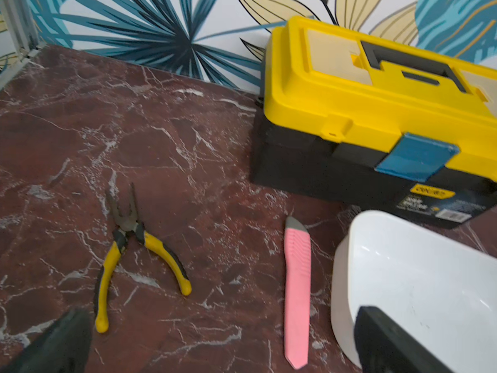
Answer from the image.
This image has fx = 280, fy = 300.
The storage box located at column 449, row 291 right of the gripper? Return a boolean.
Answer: True
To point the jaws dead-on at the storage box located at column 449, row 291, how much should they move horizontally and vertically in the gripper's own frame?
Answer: Move the gripper 299mm to the right and 221mm down.
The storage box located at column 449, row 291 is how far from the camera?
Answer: Roughly 366mm from the viewpoint.
